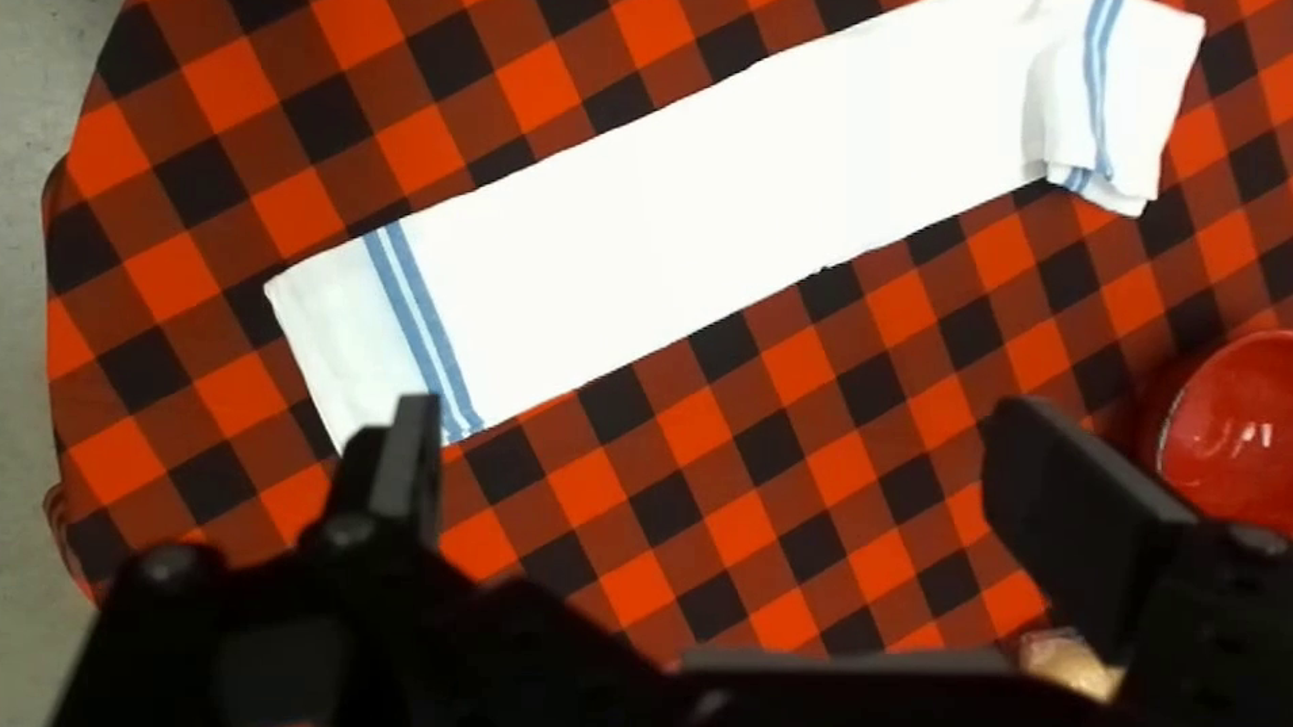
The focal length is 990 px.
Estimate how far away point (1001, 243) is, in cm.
66.4
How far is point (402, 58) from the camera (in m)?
0.576
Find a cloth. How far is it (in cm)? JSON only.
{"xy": [711, 196], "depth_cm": 62.0}
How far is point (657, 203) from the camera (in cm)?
61.5
